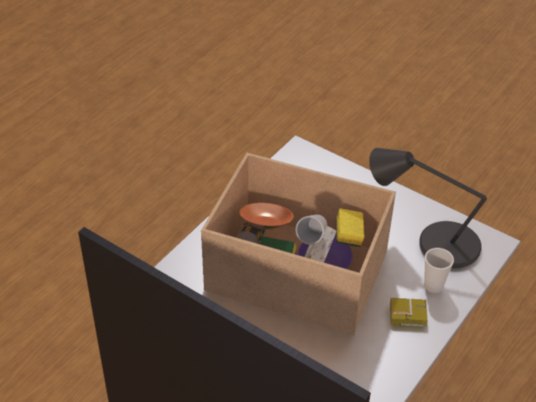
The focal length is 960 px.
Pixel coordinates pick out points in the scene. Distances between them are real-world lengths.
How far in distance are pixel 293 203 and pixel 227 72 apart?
6.959 ft

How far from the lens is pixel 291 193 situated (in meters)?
2.52

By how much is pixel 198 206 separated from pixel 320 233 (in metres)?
1.58

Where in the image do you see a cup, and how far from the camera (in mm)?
(436, 269), 2367 mm

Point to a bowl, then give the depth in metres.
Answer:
(265,215), 2.475 metres

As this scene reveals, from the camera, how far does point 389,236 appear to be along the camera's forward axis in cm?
249.9

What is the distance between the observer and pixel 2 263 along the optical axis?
3672 millimetres

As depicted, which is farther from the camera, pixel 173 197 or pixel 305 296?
pixel 173 197

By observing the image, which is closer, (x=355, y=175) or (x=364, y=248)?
(x=364, y=248)

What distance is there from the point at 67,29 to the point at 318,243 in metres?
2.82

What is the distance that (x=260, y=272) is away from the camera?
231.2 cm

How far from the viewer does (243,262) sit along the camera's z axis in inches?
90.92

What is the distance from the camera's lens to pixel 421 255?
2538 mm

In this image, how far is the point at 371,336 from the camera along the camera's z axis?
2344mm

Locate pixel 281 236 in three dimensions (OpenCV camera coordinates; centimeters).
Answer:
(3.7, 9.5, 257.4)

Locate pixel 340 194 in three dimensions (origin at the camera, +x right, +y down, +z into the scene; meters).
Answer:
(0.185, -0.016, 2.457)

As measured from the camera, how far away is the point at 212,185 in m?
4.00

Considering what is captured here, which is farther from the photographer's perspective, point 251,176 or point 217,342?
point 251,176

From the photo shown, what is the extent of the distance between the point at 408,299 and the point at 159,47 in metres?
2.65
